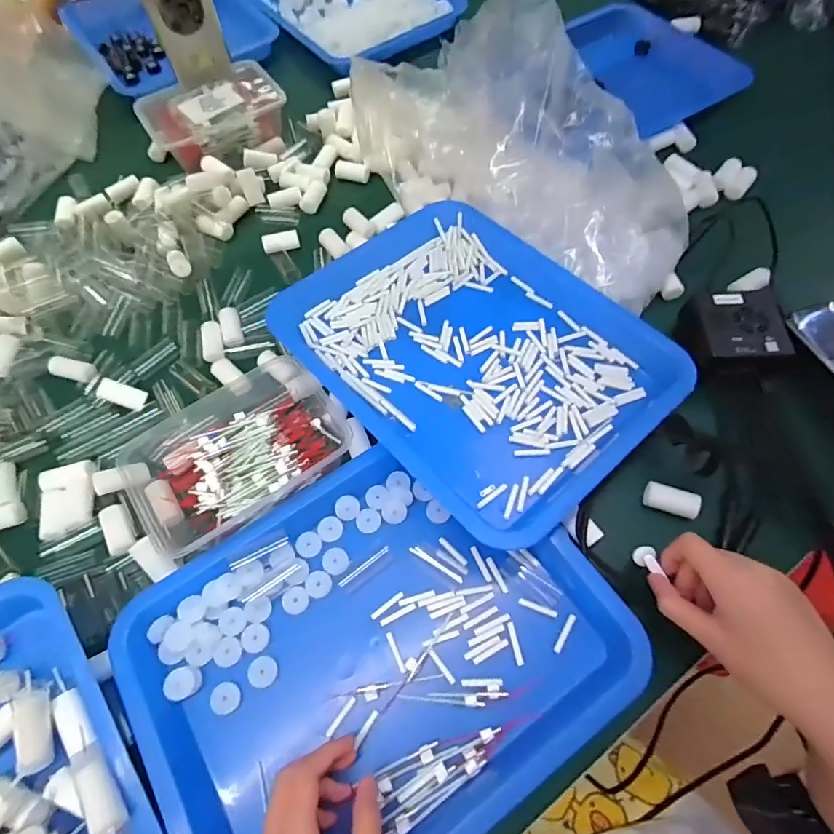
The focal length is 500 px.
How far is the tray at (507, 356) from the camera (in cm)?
47.8
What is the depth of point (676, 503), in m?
0.412
